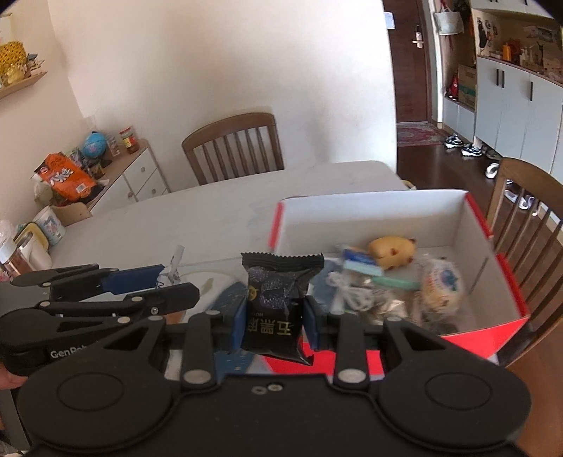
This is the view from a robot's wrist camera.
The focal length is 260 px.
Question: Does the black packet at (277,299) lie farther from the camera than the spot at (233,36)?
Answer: No.

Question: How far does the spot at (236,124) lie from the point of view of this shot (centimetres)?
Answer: 114.4 centimetres.

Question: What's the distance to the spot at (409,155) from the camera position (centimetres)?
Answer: 214.1 centimetres.

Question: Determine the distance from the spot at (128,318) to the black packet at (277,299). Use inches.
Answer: 3.2 inches.

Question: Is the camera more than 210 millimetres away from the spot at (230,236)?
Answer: Yes.

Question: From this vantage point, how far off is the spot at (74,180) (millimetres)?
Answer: 748 millimetres.

